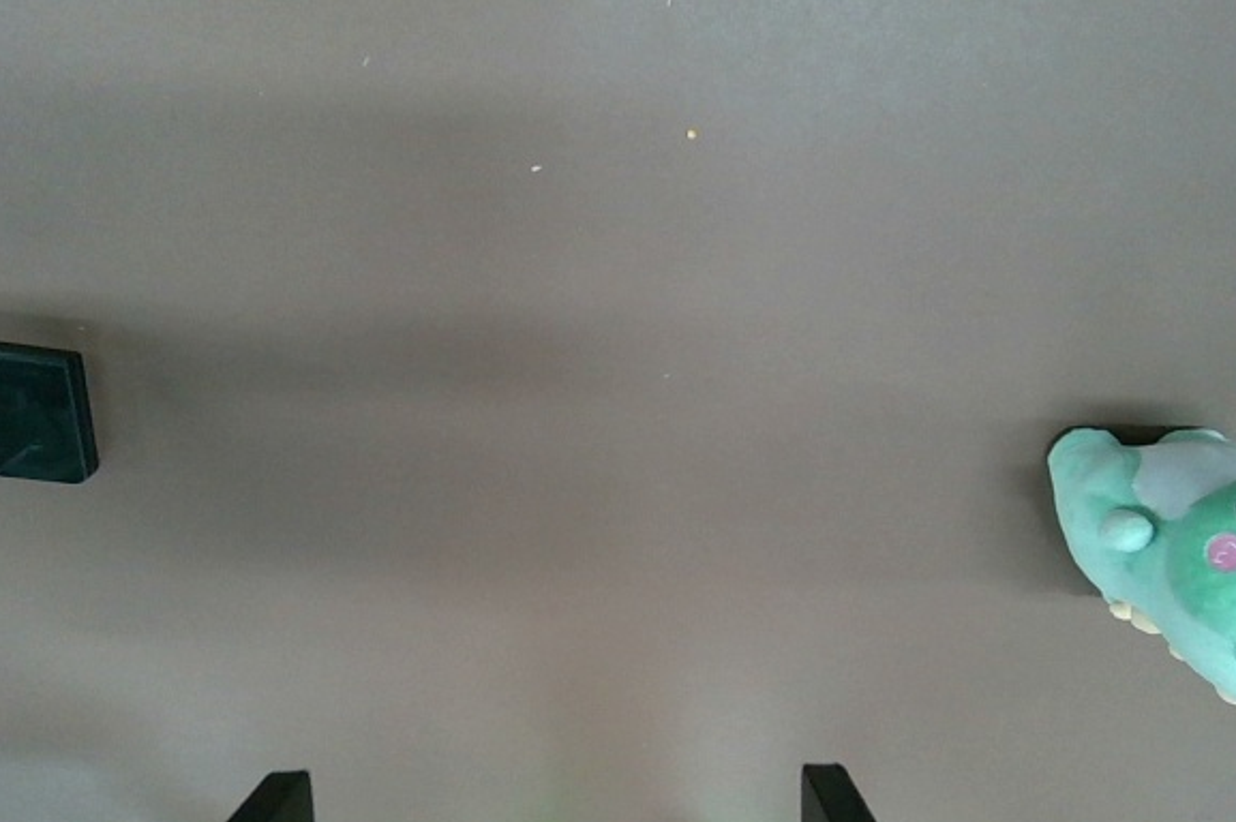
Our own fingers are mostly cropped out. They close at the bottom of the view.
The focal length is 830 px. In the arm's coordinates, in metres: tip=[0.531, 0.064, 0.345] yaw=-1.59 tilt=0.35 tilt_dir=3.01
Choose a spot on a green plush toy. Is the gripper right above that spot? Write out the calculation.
Green plush toy: at (1177, 525)
Where the gripper would land: (612, 313)
Offset right in the picture: about 0.285 m
Offset up in the picture: about -0.079 m
Picture right, in the arm's axes = (cos(yaw), sin(yaw)) = (cos(-1.59), sin(-1.59)) = (-0.019, -1.000)
Picture up, in the arm's axes = (-sin(yaw), cos(yaw)) = (1.000, -0.019)
Move = offset right * picture right + offset up * picture up = 0.285 * (-0.019, -1.000) + (-0.079) * (1.000, -0.019) = (-0.084, -0.283) m
Target = tip + move = (0.531, 0.064) + (-0.084, -0.283) = (0.447, -0.219) m
Length of the move = sqrt((-0.084)^2 + (-0.283)^2) = 0.295 m
Lined up (within 0.02 m)? 0.295 >= 0.02, so no
